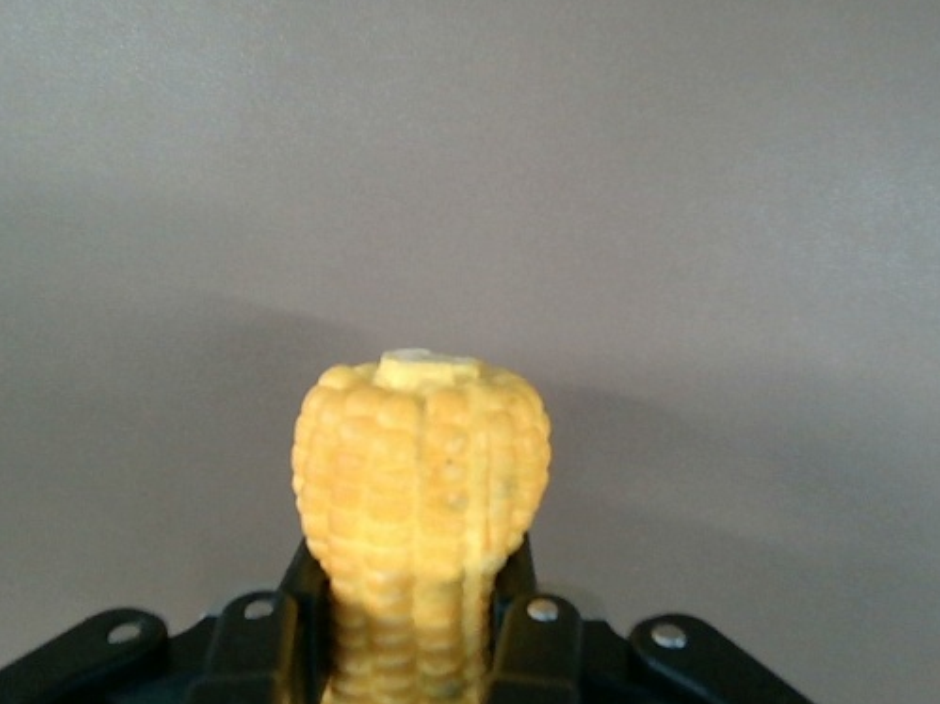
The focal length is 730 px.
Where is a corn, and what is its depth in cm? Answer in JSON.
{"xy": [422, 448], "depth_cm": 12.2}
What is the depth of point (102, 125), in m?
0.223
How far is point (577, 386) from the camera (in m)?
0.230
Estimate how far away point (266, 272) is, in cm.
22.7
